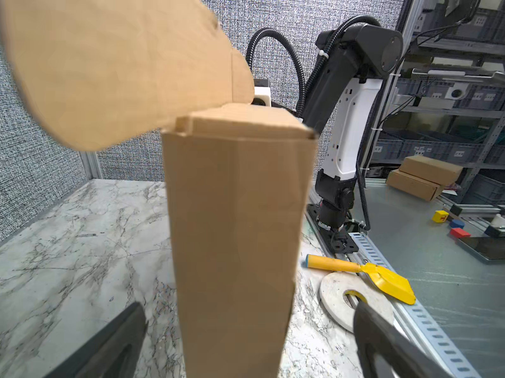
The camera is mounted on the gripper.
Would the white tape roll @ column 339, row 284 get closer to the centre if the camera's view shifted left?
No.

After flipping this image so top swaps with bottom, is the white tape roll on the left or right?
Right.

